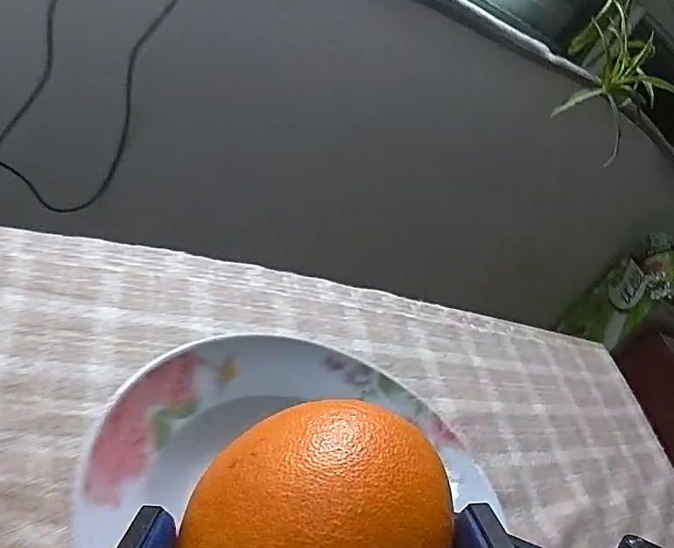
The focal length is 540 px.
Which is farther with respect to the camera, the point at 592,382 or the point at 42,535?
the point at 592,382

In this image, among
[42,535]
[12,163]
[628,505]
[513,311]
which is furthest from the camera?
[513,311]

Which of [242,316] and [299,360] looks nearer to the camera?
[299,360]

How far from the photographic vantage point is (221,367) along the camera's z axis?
0.216m

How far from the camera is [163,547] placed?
9.9 centimetres

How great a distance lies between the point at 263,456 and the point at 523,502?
0.230 meters

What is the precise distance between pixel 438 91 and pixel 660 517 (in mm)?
478

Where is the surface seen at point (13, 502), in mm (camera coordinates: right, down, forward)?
(-118, 78, 156)

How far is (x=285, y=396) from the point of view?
23.0 centimetres

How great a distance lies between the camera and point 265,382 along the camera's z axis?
0.744 ft

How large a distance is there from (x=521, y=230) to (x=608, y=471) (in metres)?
0.478

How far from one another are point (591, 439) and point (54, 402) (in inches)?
14.05

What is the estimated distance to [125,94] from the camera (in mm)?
480

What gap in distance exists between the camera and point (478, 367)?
1.165 feet

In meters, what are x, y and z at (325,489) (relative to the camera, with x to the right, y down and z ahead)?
(-0.002, 0.042, 0.099)

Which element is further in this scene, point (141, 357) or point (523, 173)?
point (523, 173)

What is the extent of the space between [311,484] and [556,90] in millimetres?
644

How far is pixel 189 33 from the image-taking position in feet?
1.504

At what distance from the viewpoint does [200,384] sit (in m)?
0.207

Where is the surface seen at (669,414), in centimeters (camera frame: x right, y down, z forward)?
(57.0, 21.2, 76.9)

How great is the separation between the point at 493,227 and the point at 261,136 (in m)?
0.363

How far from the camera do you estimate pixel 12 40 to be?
0.390 metres

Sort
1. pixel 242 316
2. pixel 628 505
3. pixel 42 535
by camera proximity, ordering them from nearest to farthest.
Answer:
1. pixel 42 535
2. pixel 242 316
3. pixel 628 505
